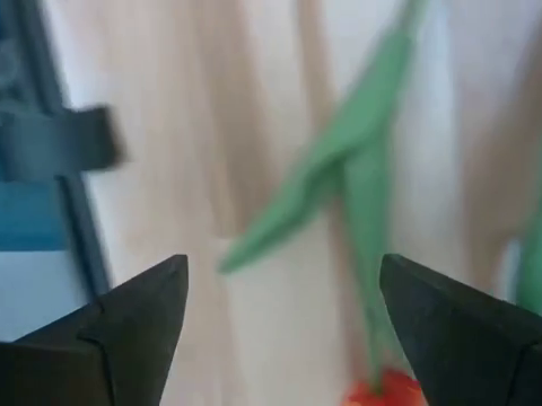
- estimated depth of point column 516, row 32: 10.8 cm
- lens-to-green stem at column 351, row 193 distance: 12.4 cm
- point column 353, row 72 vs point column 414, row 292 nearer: Point column 414, row 292
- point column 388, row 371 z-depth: 13.7 cm
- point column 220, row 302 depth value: 14.8 cm
